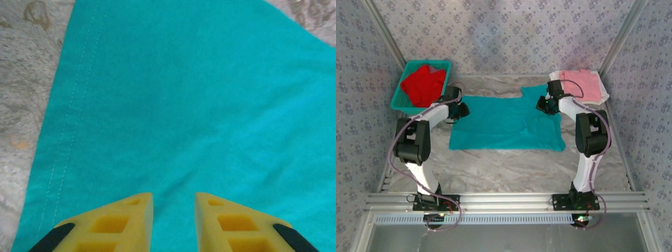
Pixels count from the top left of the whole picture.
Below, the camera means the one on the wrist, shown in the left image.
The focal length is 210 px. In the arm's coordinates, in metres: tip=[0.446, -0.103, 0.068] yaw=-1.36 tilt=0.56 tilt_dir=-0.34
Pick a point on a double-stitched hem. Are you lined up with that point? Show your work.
Double-stitched hem: at (65, 126)
Going straight down, the gripper lands at: (151, 180)
Offset right in the image ≈ -0.052 m
Offset up in the image ≈ 0.036 m
Image right, in the arm's axes = (cos(yaw), sin(yaw)) = (cos(-1.36), sin(-1.36)) = (0.209, -0.978)
Image up, in the arm's axes = (-sin(yaw), cos(yaw)) = (0.978, 0.209)
Move = offset right * image right + offset up * image up = -0.052 * (0.209, -0.978) + 0.036 * (0.978, 0.209) = (0.024, 0.058) m
Goal = tip + move = (0.446, -0.103) + (0.024, 0.058) = (0.470, -0.045) m
Distance to move = sqrt(0.024^2 + 0.058^2) = 0.063 m
Lined up (within 0.02 m)? 0.063 >= 0.02, so no
